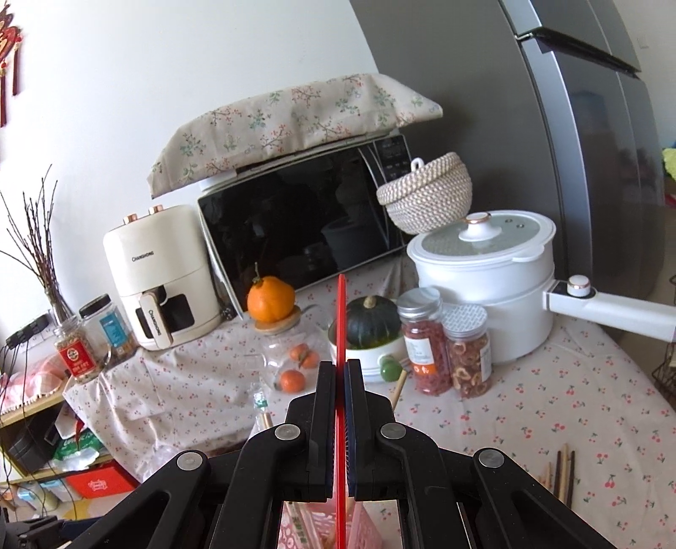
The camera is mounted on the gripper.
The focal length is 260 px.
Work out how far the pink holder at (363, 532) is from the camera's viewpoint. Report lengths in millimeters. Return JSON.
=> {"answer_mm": 188}
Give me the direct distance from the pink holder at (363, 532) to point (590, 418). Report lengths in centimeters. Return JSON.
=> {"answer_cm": 29.4}
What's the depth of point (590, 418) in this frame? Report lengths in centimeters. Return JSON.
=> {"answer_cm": 26.0}
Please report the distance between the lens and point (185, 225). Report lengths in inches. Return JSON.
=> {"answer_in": 24.0}
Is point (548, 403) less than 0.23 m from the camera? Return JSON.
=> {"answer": false}
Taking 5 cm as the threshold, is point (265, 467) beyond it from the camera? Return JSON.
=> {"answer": true}
